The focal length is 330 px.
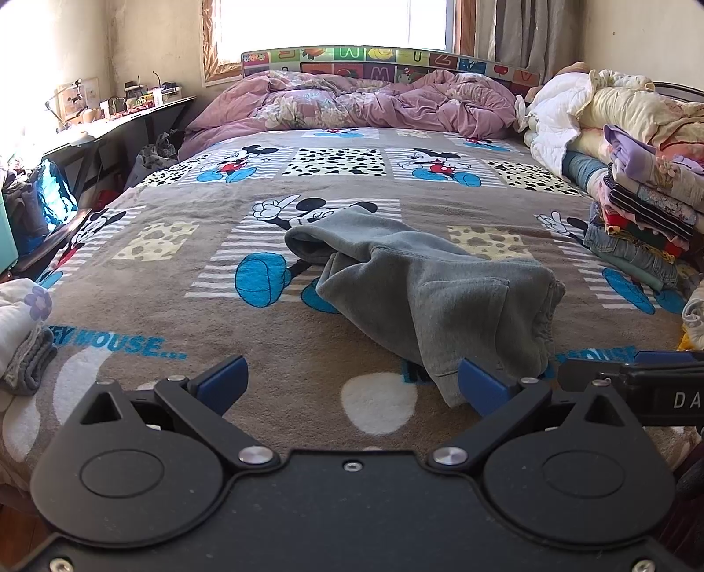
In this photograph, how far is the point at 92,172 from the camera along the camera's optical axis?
4.720 ft

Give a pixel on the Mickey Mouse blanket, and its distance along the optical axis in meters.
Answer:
(176, 308), 0.378 meters

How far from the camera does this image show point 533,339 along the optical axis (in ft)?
0.996

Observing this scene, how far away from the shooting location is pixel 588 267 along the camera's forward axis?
0.471 metres

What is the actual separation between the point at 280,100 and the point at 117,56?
1.362 m

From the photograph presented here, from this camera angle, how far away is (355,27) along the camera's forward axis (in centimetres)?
138.0

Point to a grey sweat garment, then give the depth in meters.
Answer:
(440, 299), 0.295 meters

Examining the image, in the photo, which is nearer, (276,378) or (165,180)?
(276,378)

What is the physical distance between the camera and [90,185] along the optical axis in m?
1.441

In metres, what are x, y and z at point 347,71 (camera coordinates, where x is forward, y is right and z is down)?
(1.512, -0.034, -1.149)

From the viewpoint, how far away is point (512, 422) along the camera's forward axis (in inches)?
2.72

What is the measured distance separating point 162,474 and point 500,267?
1.070ft

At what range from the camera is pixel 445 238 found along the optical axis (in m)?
0.536

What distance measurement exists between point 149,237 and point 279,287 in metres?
0.333

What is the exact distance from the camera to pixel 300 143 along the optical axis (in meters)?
1.075

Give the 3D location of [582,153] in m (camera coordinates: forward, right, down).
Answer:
(0.824, 0.756, -0.428)

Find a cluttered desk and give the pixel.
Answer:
(110,115)

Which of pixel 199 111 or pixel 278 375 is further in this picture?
pixel 199 111

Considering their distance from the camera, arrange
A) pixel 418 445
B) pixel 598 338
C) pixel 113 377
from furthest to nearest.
pixel 598 338
pixel 113 377
pixel 418 445

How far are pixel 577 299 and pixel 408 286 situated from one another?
28.8 centimetres

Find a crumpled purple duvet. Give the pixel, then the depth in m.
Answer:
[352,101], 1.347 m
